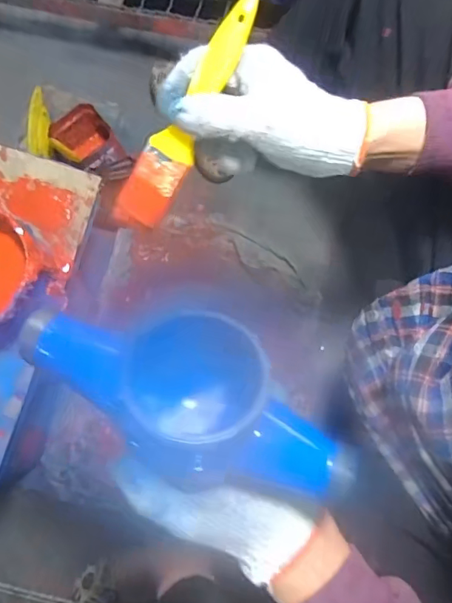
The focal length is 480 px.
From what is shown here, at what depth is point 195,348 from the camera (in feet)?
2.50

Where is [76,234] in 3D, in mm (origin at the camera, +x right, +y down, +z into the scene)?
(-174, -79, 568)

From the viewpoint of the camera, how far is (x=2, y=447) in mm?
525

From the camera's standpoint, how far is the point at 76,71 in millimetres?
891

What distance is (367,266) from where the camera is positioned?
76.5 centimetres

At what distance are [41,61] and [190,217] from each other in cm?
43.0

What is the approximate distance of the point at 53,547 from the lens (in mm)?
715

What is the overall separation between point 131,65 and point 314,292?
21.11 inches

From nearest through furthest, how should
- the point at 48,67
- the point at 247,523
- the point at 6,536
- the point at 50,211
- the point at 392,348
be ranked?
the point at 247,523, the point at 392,348, the point at 50,211, the point at 6,536, the point at 48,67

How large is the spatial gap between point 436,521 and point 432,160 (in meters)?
0.29

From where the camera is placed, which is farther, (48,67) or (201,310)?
(48,67)

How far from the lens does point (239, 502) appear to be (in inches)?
11.54

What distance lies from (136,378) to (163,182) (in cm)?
45.4

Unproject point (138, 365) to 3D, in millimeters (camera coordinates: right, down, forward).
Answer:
(-136, 101, 751)

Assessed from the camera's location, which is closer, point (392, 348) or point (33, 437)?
point (392, 348)

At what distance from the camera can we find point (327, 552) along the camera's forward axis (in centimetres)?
30.3

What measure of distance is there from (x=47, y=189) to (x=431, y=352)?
17.99 inches

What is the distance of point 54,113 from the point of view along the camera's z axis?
2.703 feet

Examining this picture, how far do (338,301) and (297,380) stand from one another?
142 millimetres

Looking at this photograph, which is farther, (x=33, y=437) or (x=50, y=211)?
(x=33, y=437)

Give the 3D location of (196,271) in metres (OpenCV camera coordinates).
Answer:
(-0.047, -0.048, 0.782)

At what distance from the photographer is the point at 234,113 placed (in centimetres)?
31.9

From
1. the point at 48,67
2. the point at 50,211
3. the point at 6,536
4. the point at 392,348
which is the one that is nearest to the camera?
the point at 392,348
